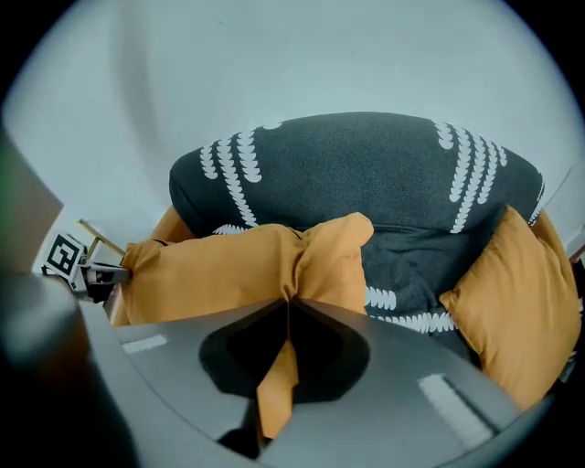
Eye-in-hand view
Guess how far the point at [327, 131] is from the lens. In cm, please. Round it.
23 cm
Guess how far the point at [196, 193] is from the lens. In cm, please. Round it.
38 cm
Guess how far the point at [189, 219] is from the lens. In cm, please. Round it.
42 cm
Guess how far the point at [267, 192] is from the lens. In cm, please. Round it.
34 cm
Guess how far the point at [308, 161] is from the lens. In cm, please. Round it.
27 cm
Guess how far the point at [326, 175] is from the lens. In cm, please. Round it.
28 cm
